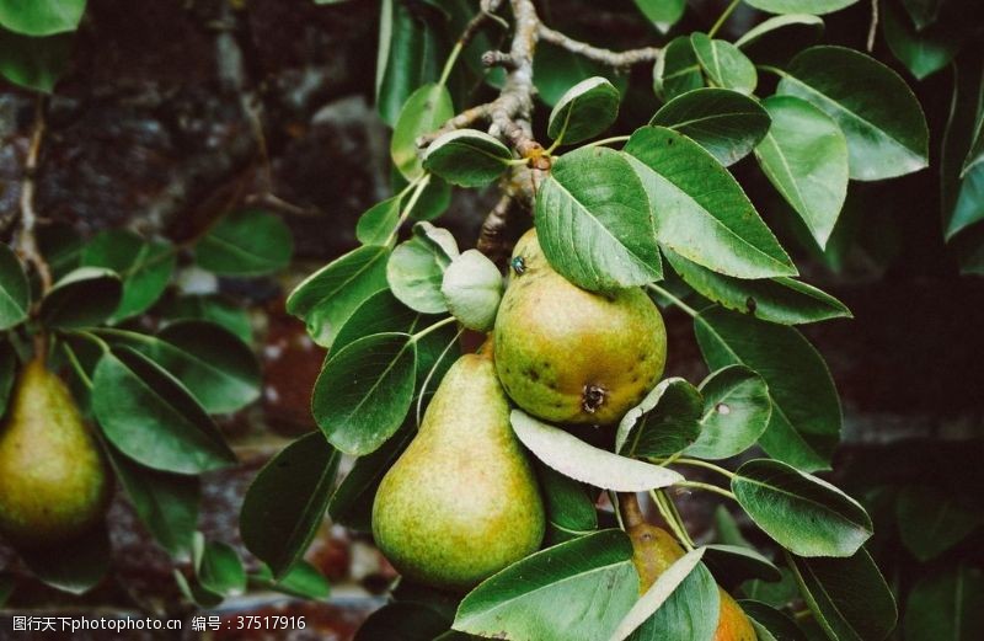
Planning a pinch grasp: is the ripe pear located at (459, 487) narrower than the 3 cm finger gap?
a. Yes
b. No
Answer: b
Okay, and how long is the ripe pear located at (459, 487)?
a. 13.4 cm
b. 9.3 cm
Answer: b
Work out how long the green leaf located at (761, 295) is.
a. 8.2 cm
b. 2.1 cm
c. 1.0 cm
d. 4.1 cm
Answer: a
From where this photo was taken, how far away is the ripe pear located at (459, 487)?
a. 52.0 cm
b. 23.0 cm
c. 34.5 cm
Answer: a
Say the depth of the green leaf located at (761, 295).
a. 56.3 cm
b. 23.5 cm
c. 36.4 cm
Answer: a
